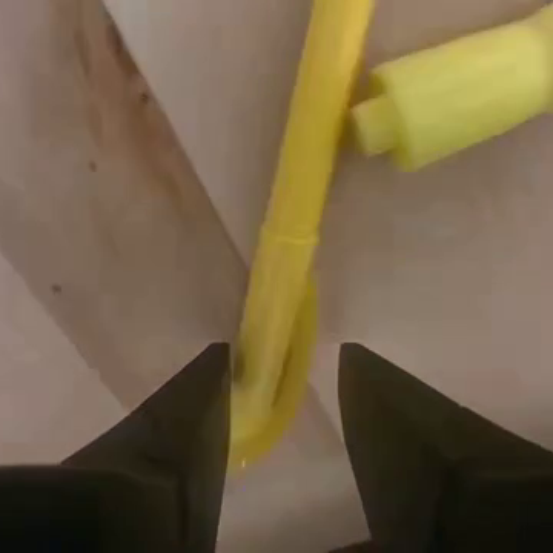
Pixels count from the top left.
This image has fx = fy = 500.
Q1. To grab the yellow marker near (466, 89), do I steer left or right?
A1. right

